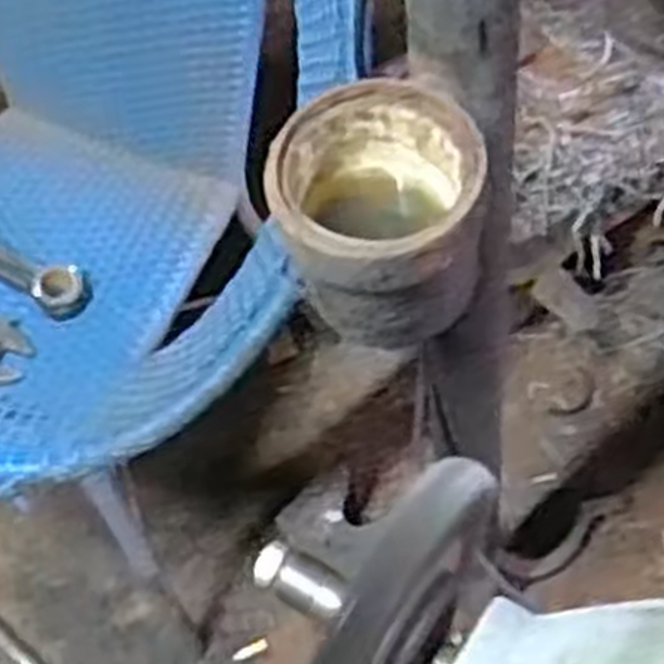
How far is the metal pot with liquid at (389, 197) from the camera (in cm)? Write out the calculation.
Edges: (378, 76), (378, 350)
Real size ≈ 14.5 cm
Apparent size = 350 − 76 = 274 px
Focal length ≈ 1200 px
Depth = focal length × real size / apparent size = 1200 × 14.5 / 274 = 63.5 cm
